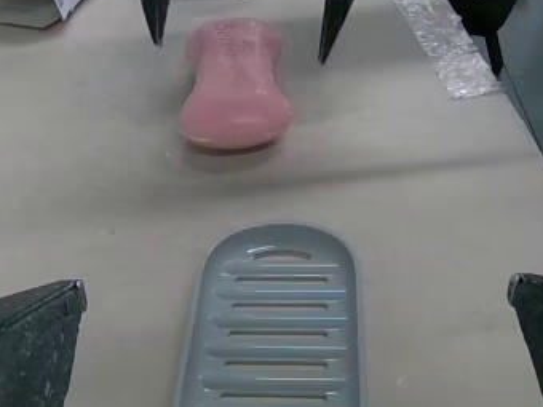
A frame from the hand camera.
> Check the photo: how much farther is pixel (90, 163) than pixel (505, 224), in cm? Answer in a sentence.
In this image, pixel (90, 163) is behind pixel (505, 224) by roughly 3.8 centimeters.
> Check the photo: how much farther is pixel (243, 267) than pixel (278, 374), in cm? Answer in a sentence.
In this image, pixel (243, 267) is behind pixel (278, 374) by roughly 3.5 centimeters.
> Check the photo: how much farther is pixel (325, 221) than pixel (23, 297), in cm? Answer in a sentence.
In this image, pixel (325, 221) is behind pixel (23, 297) by roughly 15.6 centimeters.
